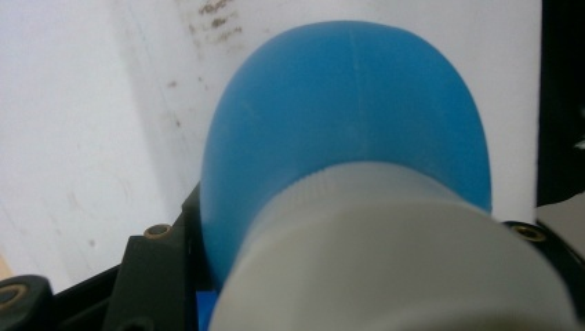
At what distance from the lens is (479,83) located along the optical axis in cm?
23.5

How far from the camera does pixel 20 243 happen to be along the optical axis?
286 millimetres

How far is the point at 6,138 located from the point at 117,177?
0.320 ft

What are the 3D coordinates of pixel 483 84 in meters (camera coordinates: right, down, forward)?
(0.151, -0.064, 0.236)

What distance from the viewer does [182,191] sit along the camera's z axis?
0.27 metres

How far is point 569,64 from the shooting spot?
231mm

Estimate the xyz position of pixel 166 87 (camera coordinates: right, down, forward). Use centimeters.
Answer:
(-10.2, -6.3, 24.0)

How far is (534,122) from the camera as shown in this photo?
24.3 centimetres

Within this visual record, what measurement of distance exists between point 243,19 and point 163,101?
9.1cm

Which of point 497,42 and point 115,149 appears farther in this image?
point 115,149

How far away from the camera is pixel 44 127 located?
252 mm

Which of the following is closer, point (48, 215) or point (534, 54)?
point (534, 54)

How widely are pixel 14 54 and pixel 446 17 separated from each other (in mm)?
335

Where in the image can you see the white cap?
[406, 264]

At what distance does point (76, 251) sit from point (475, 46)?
39.4cm

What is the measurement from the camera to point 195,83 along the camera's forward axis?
239 mm

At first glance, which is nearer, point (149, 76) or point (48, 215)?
point (149, 76)

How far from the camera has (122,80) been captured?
0.24 meters
